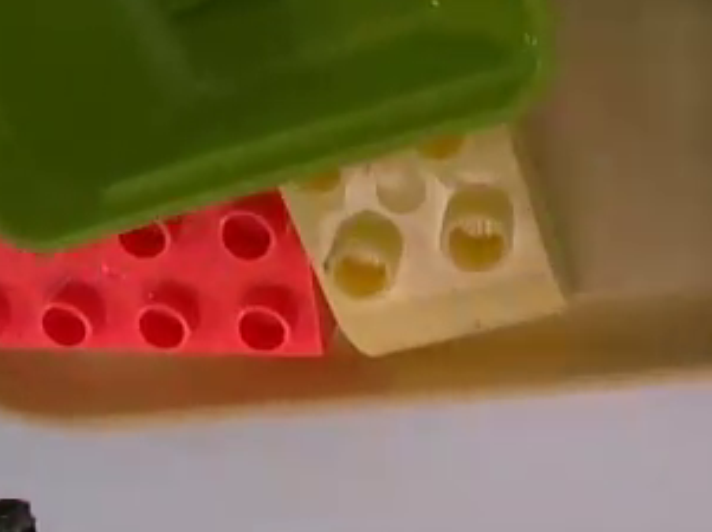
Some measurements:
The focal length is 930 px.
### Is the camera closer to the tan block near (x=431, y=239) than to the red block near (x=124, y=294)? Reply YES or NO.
YES

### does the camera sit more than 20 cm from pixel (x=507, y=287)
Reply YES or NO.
NO

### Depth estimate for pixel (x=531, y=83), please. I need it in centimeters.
Roughly 9 cm from the viewpoint.

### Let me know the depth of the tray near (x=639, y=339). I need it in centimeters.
Maybe 14 cm.

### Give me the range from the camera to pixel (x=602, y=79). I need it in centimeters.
Roughly 13 cm from the viewpoint.

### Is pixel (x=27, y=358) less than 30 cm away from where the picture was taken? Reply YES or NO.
YES

